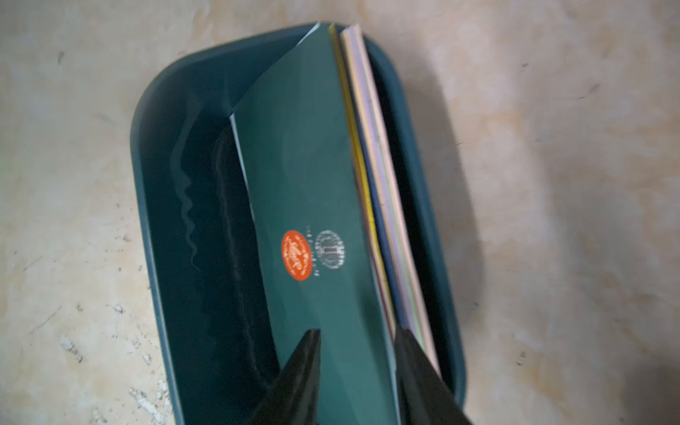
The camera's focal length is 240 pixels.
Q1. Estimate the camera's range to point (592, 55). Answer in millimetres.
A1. about 202 millimetres

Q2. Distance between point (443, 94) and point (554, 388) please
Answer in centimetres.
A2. about 24.2 centimetres

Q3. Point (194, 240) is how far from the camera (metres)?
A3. about 0.153 metres

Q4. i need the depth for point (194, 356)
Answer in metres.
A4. about 0.140 metres

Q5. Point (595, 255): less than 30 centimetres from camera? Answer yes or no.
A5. yes

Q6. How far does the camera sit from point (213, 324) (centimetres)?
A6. about 15.8 centimetres

